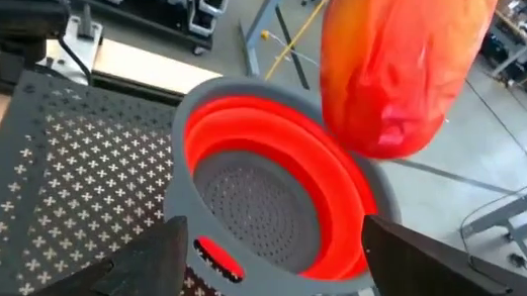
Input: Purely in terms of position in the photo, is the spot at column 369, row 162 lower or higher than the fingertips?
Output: higher
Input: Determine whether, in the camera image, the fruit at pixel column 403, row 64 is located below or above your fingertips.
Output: above
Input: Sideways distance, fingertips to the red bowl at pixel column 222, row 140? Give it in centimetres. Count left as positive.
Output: 3.1
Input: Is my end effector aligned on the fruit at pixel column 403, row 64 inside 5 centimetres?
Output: no
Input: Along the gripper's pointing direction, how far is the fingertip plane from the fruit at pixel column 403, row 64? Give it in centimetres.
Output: 4.5
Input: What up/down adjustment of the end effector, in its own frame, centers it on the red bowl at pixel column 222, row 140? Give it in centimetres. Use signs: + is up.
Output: -2.6
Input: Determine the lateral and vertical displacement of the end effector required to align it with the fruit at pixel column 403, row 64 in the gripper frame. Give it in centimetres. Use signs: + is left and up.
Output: -5.5, 5.1
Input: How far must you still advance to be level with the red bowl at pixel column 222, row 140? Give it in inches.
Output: 8.2
